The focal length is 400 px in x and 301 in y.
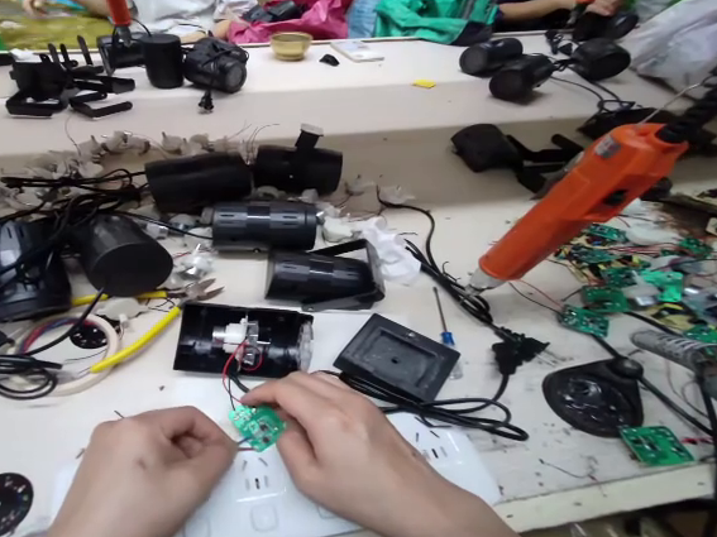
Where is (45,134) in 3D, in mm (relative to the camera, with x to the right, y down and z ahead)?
(-509, -294, 536)

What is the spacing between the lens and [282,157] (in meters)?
0.473

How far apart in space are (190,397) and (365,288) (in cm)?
20.8

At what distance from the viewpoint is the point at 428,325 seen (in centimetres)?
42.6

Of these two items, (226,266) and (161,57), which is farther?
(161,57)

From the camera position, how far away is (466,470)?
0.318 metres

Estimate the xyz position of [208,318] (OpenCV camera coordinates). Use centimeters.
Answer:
(-12.4, 5.6, 31.8)

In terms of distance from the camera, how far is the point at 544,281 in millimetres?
501

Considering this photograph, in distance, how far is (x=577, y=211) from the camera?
274 mm

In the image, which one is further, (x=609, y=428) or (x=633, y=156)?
(x=609, y=428)

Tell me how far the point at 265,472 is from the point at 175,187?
1.143ft

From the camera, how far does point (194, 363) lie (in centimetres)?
31.4

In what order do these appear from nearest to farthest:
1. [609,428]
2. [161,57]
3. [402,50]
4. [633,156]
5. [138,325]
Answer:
[633,156] → [138,325] → [609,428] → [161,57] → [402,50]

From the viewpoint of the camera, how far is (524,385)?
409mm

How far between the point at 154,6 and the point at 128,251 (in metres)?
1.250

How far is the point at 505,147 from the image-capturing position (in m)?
0.666

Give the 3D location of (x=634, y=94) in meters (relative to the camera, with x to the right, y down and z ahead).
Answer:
(0.538, -0.473, 0.956)

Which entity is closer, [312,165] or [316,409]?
[316,409]

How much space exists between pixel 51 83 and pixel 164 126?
0.275 metres

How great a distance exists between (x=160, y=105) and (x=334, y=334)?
63.9 cm

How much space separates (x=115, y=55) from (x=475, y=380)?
0.944 metres

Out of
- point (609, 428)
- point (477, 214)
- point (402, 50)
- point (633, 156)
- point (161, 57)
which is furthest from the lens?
point (402, 50)

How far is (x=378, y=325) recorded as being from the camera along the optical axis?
37.4 centimetres
